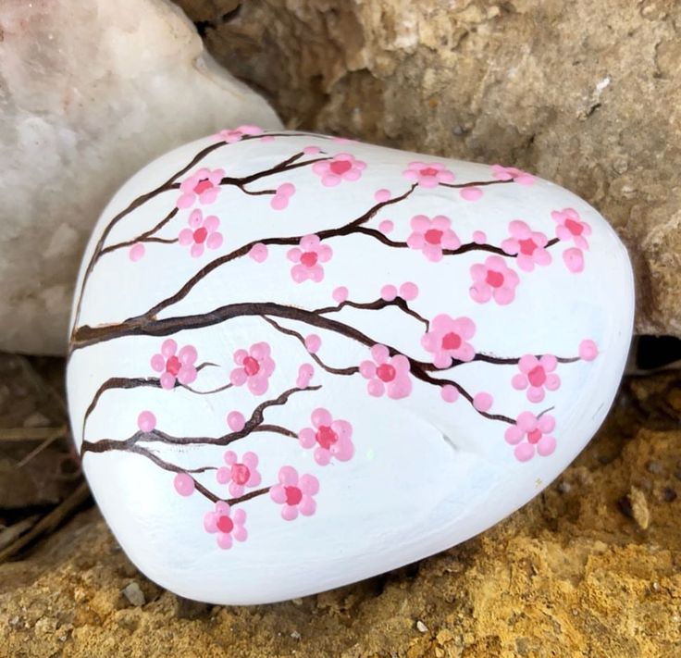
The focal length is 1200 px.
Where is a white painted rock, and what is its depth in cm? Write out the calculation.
Location: (336, 359)
Edge pixels: (72, 419), (632, 285)
Size in the image = √((632 − 72)² + (419 − 285)²) = 576 px
Actual size ≈ 9.6 cm
Depth = focal length × actual size ÷ size in the image = 1200 × 9.6 ÷ 576 = 20.0 cm
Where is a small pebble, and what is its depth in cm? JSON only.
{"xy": [639, 508], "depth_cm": 22.1}
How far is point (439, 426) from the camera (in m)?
0.20
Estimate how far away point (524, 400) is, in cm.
19.6
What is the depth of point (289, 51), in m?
0.27
